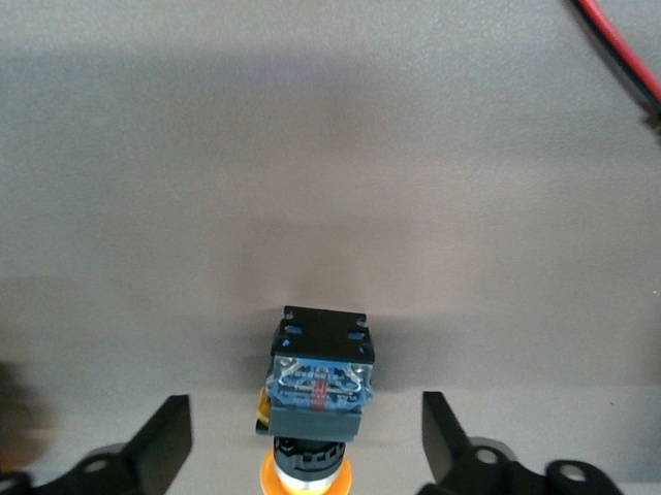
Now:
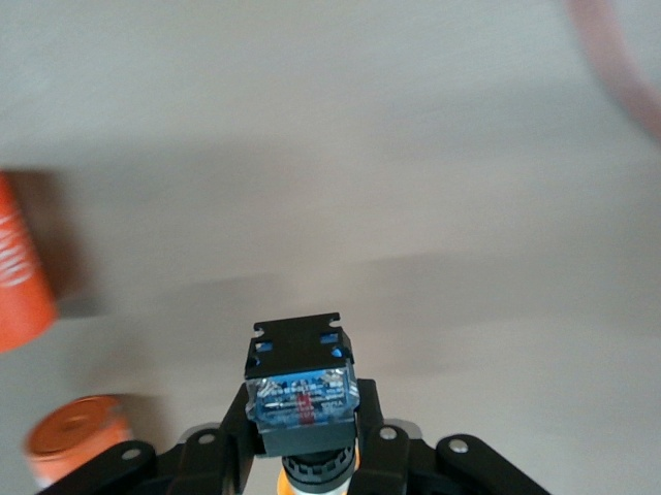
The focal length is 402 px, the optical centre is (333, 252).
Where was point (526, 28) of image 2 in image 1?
out of view
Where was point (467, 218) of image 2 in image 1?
[240, 185]
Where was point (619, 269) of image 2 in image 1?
[490, 289]
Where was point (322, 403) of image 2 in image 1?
moved
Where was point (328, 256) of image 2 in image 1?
[28, 223]
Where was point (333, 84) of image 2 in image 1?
out of view
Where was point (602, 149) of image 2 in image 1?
[461, 90]
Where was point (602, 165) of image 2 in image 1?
[462, 120]
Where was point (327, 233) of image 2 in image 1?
[16, 187]
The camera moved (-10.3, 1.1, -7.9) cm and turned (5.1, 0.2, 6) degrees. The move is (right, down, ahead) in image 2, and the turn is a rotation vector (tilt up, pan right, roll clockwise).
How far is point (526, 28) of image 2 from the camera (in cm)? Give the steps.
In image 1: out of view, so can't triangulate
Depth ≈ 17.9 cm
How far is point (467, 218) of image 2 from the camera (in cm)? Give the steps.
In image 1: (240, 185)
Lens distortion: small
Corrected for the turn = (240, 185) rotated by (-5.1, -0.2, -6) degrees = (235, 231)
Shift in x = 235 - 467 = -232 px
Pixels from centre = 235 - 333 = -98 px
Depth = (focal length * move right - pixels from centre * move ahead) / shift = (402 * (-10.3) - (-98) * (-7.9)) / (-232) = (-4140.6 - 774.2) / (-232) = -4914.8 / (-232) = 21.2 cm
